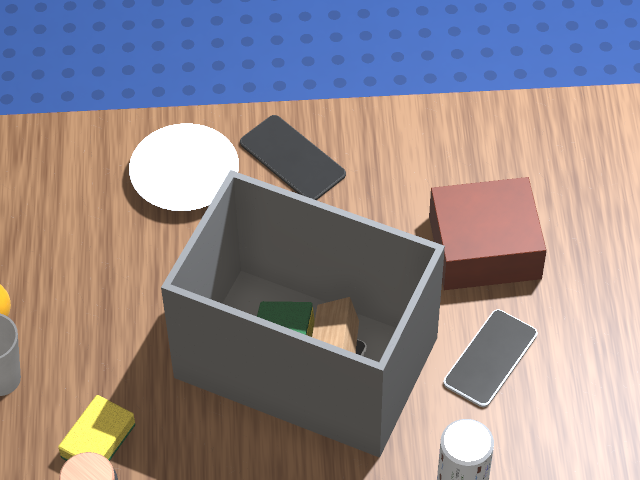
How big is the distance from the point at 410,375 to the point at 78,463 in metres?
0.450

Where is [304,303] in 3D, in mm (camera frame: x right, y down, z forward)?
(-21, 86, 2481)

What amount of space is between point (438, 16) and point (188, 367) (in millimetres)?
1485

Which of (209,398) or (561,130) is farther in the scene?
(561,130)

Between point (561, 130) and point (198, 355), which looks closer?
point (198, 355)

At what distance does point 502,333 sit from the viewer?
8.184ft

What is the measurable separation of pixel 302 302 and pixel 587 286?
40.0cm

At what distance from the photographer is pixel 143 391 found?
245.7 centimetres

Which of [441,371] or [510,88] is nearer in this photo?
[441,371]

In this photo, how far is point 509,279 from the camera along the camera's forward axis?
254.3 cm

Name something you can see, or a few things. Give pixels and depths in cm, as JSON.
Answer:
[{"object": "plate", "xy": [182, 166], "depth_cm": 266.8}, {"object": "phone", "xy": [490, 358], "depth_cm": 247.2}]

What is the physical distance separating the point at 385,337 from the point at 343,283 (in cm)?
9.6

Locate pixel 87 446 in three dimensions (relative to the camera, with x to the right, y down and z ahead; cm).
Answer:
(-30.0, 26.7, 237.6)

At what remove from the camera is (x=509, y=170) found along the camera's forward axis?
2.664 metres

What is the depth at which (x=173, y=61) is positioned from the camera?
365.0cm

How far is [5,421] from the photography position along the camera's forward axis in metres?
2.432

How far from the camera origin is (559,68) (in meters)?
3.631

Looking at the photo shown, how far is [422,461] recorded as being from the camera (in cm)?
239.3
